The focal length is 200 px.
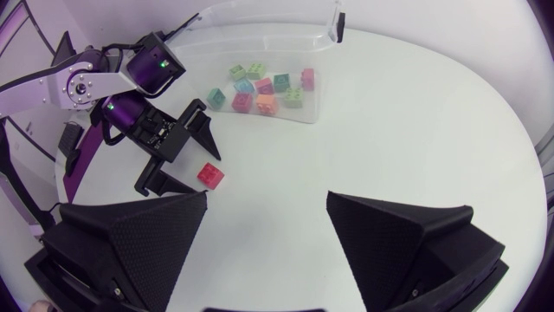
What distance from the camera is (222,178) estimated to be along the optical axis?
0.317m

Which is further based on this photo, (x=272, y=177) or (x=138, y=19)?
(x=138, y=19)

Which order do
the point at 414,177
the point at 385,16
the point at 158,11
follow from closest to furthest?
the point at 414,177 → the point at 385,16 → the point at 158,11

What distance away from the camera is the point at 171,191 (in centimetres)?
25.9

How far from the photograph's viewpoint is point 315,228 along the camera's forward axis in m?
0.244

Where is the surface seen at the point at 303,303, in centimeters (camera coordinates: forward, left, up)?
(19.2, -4.4, -20.4)

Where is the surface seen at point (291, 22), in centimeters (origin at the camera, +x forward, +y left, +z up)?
(30.8, -4.0, 22.4)

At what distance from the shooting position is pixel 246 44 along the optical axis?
201mm

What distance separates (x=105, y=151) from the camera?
18.11 inches

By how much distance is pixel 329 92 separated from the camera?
0.362m

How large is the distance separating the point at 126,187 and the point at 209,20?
0.415 m

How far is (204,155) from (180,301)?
0.266m

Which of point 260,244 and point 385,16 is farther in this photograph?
point 385,16

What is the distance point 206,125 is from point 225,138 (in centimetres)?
8.2

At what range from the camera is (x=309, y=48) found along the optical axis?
18.2 cm

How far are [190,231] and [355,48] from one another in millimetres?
519

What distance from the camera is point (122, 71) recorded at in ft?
0.552

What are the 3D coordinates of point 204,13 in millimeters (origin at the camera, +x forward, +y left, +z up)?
(330, 135, 278)

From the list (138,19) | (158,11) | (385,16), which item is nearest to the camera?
(385,16)

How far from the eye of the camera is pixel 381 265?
5.2cm

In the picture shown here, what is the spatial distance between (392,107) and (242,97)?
0.275 metres

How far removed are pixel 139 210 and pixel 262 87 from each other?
248mm

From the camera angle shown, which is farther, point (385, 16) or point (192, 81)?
point (385, 16)
